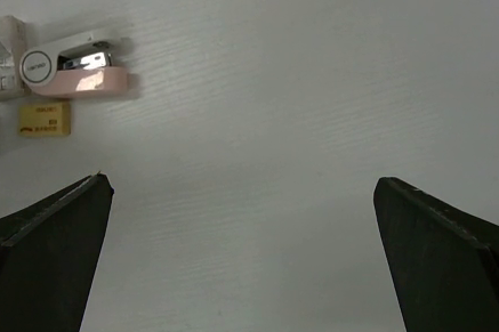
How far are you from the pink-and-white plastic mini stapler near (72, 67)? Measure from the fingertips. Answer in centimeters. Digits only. 18
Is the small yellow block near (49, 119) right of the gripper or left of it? left
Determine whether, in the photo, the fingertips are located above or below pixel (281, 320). above
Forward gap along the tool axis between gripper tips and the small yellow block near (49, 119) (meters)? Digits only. 0.11
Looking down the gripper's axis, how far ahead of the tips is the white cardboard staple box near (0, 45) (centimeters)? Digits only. 15
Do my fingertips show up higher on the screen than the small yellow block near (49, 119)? no
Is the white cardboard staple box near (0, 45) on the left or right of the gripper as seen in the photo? left
